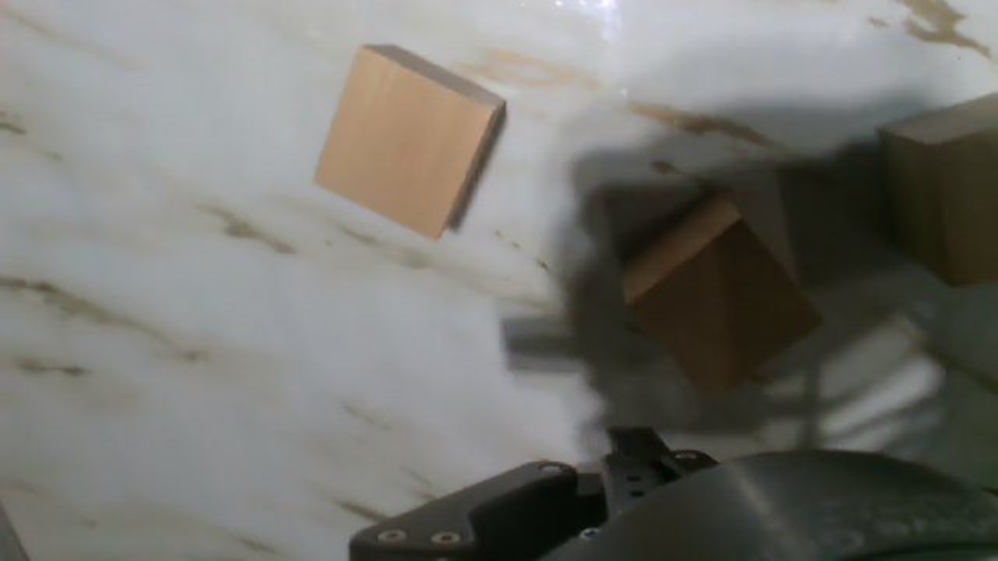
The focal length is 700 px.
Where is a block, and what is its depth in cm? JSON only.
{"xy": [941, 145], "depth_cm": 26.9}
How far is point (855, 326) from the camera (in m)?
0.35
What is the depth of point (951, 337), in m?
0.35
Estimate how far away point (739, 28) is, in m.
0.32
